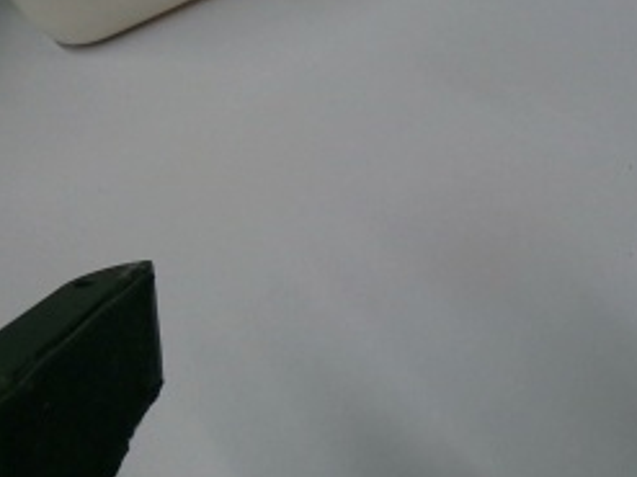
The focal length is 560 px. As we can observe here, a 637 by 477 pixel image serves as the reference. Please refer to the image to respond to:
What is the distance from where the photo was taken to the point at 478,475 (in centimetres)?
14.8

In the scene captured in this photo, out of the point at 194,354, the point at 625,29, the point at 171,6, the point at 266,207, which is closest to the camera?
the point at 194,354

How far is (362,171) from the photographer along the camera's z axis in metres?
0.238

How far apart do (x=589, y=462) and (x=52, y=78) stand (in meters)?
0.345

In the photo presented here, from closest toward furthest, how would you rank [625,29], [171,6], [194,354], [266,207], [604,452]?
[604,452] → [194,354] → [266,207] → [625,29] → [171,6]

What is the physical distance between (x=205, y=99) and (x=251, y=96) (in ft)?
0.085

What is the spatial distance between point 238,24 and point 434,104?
15.4 cm

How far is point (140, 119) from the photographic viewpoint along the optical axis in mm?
300

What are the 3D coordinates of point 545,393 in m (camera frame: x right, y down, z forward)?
(0.066, 0.045, 0.158)

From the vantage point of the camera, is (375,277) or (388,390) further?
(375,277)

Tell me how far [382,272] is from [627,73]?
0.155 metres

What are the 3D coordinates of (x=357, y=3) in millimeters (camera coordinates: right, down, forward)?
(24, -144, 341)

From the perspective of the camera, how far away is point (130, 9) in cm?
35.6

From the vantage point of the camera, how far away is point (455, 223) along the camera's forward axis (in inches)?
8.20

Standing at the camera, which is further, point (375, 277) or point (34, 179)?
point (34, 179)

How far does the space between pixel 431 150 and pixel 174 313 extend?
0.123m

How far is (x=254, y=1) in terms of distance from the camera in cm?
36.9

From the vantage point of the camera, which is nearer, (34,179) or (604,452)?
(604,452)

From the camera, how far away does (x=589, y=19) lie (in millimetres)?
281

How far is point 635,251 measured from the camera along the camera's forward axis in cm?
18.1

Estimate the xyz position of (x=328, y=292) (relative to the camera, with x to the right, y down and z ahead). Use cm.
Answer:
(0.4, 1.9, 20.0)

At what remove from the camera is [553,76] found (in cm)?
25.6

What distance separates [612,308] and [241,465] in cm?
12.4
